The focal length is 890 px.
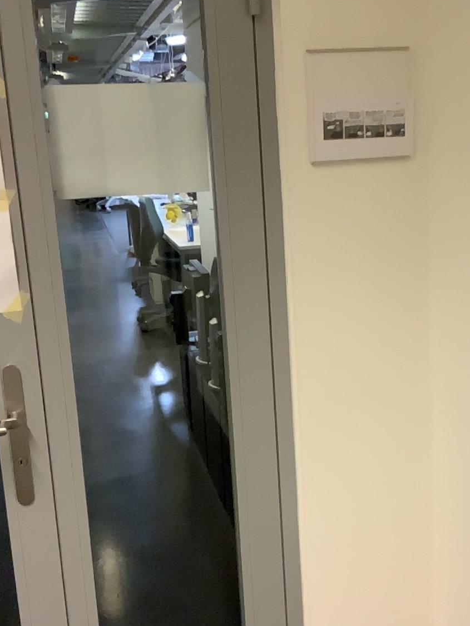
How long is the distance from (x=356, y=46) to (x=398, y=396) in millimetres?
721

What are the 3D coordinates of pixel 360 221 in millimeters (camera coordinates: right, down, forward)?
(254, -185, 1795)

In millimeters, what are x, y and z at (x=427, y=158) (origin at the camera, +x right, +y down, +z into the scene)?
(389, -311, 1787)

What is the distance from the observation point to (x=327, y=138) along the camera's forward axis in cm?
175

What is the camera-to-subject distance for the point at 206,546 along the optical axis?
3424mm

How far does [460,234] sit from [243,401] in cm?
55

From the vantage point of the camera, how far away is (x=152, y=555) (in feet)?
11.0

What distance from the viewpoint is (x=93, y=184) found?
1.73 metres

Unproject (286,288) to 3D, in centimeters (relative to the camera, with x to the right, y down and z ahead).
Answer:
(10, -5, 180)

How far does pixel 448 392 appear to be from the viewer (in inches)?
72.7

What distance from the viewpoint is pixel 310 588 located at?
6.40 ft

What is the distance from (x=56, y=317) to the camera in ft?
5.72

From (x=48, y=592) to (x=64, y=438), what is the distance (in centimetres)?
32

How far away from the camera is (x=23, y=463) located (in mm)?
1815

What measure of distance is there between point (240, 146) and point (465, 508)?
34.3 inches

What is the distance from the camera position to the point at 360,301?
1829mm
